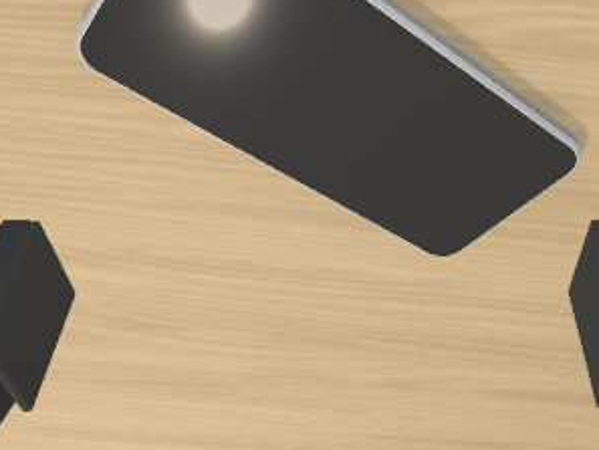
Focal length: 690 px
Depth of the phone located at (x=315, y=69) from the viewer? roughly 8.4 inches
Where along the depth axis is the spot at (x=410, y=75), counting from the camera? roughly 8.3 inches
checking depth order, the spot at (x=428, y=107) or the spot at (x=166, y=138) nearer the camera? the spot at (x=428, y=107)
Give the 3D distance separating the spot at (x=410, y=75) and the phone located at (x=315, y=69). roughly 1.2 inches
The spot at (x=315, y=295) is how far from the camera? roughly 12.4 inches
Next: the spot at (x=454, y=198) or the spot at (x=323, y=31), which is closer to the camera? the spot at (x=323, y=31)
